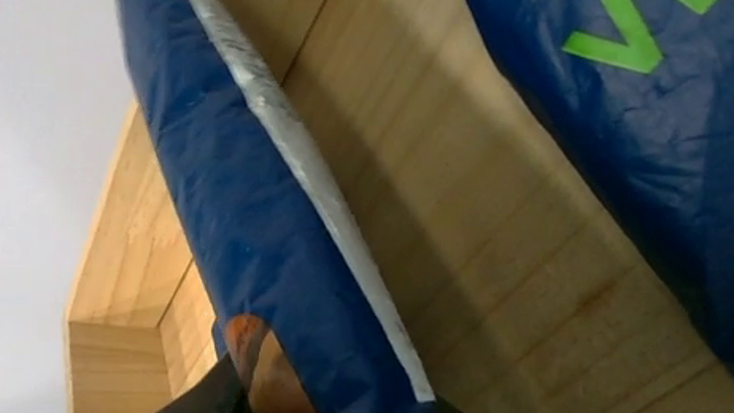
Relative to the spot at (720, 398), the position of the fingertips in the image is higher.
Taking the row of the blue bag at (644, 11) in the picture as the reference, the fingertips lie below it.
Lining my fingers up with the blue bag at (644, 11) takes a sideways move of 4.9 cm to the right.
